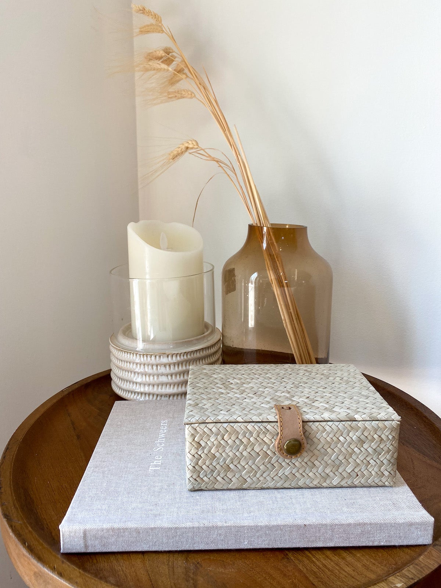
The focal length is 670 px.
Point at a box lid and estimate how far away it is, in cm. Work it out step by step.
Location: (281, 388)
Opposite edges: (187, 392), (385, 401)
Size in the image = sqrt((385 - 187)^2 + (401 - 392)^2) = 198 px
Actual size: about 16.5 cm
Depth = focal length * actual size / size in the image = 670 * 16.5 / 198 = 55.8 cm
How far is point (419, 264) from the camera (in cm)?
75.2
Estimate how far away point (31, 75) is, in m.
0.748
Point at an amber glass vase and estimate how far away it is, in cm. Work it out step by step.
Location: (261, 303)
Opposite edges: (255, 362), (296, 225)
Size in the image = sqrt((296 - 255)^2 + (362 - 225)^2) = 143 px
Actual size: about 15.5 cm
Depth = focal length * actual size / size in the image = 670 * 15.5 / 143 = 72.6 cm
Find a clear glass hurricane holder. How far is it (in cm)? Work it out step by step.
Location: (161, 333)
Opposite edges: (137, 399), (205, 263)
Size in the image = sqrt((205 - 137)^2 + (399 - 263)^2) = 152 px
Actual size: about 15.5 cm
Depth = focal length * actual size / size in the image = 670 * 15.5 / 152 = 68.3 cm
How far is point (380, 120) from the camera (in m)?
0.739
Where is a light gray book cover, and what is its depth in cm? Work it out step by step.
Location: (221, 517)
Opposite edges: (83, 482), (430, 529)
Size in the image = sqrt((430 - 83)^2 + (529 - 482)^2) = 350 px
Actual size: about 26.3 cm
Depth = focal length * actual size / size in the image = 670 * 26.3 / 350 = 50.3 cm
